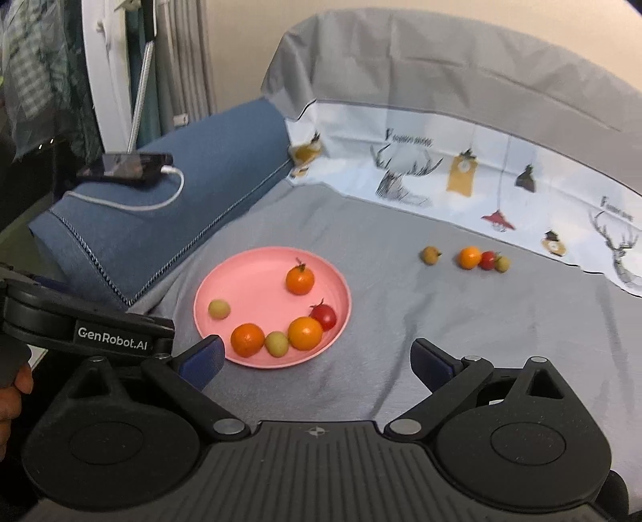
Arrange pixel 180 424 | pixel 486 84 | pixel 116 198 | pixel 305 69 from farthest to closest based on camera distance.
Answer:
1. pixel 305 69
2. pixel 486 84
3. pixel 116 198
4. pixel 180 424

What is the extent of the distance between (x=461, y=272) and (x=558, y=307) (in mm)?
189

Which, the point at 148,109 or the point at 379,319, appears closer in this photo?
the point at 379,319

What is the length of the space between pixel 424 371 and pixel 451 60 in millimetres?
683

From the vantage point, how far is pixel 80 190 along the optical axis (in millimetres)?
318

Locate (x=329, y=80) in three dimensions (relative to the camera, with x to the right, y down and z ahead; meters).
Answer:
(0.026, -0.451, 0.616)

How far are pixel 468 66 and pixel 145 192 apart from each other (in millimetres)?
677

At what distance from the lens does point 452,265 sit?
1.498 ft

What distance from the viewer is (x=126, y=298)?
1.046 ft

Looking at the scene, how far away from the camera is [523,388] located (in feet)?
0.212

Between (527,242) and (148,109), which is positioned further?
(148,109)

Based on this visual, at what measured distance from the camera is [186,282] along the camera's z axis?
384 millimetres

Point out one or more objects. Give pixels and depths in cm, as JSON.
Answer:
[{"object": "fruits", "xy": [304, 332], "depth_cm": 32.6}, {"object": "plate", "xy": [257, 261], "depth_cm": 43.5}, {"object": "sheet", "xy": [461, 321], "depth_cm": 37.0}]

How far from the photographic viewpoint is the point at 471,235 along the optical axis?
515 mm

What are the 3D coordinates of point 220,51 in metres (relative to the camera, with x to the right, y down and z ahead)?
(-0.363, -0.802, 0.850)

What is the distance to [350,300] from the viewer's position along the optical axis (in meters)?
0.368

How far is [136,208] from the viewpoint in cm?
31.6

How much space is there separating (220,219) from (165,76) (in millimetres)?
589
